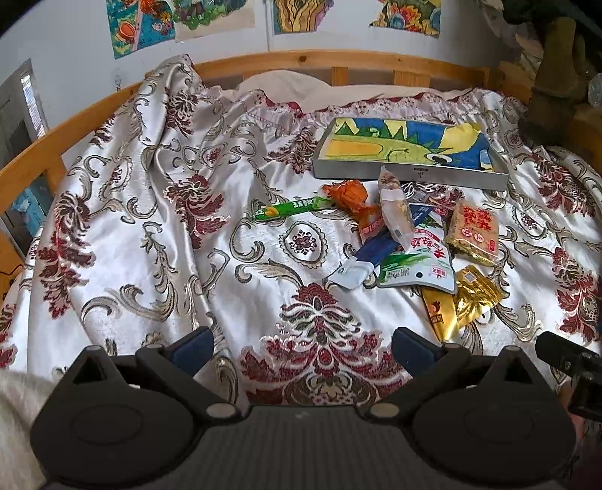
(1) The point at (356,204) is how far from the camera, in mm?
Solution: 343 millimeters
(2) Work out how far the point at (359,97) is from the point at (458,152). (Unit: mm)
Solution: 315 millimeters
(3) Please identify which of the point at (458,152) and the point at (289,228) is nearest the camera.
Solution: the point at (289,228)
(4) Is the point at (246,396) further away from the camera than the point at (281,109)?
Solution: no
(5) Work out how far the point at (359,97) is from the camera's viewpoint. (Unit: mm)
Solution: 650 millimeters
